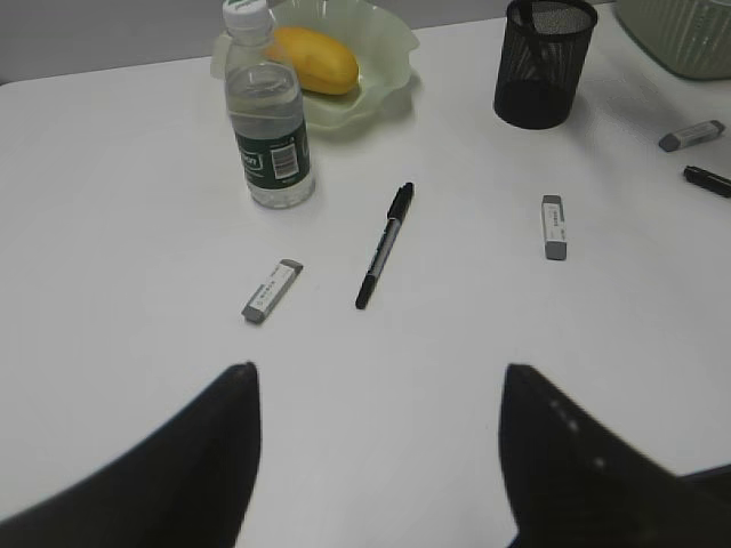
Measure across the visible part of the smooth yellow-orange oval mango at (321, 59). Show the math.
Physical span ≈ 7.9 cm
Edge pixels: (306, 29), (339, 94)
Span in the image = √((339 - 306)² + (94 - 29)²) = 73 px
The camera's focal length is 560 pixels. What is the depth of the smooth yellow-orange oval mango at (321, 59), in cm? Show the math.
Distance from the camera = focal length × physical span / span in the image = 560 × 7.9 / 73 = 60.6 cm
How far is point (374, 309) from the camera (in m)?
0.422
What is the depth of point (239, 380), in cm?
10.7
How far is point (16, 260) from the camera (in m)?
0.470
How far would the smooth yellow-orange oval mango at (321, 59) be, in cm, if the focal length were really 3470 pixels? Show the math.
Distance from the camera = focal length × physical span / span in the image = 3470 × 7.9 / 73 = 375.5 cm
